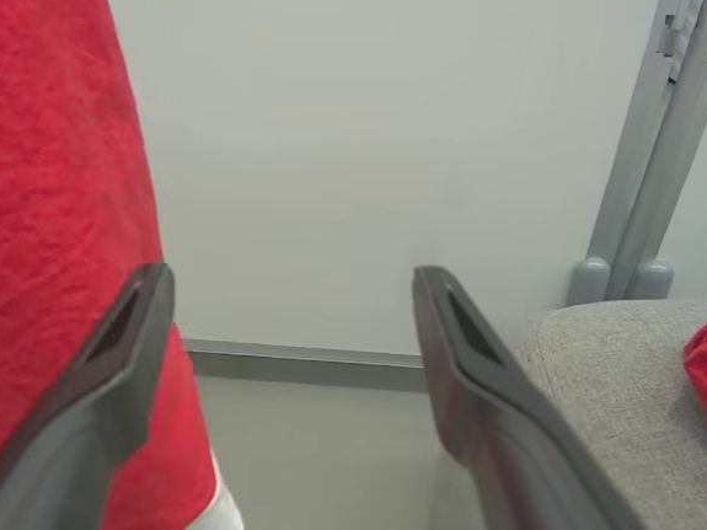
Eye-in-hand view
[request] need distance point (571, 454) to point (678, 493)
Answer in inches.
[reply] The segment joining point (571, 454) and point (678, 493) has a length of 11.0 in.
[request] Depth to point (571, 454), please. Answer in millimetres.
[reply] From the viewpoint of this photo, point (571, 454) is 74 mm away.
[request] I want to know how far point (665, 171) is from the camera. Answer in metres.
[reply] The depth of point (665, 171) is 0.677 m.
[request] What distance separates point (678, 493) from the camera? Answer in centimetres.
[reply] The z-distance from the camera to point (678, 493) is 30.8 cm.
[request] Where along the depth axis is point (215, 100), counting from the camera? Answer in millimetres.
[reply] The estimated depth of point (215, 100) from the camera is 621 mm.
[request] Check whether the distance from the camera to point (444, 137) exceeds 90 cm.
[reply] no
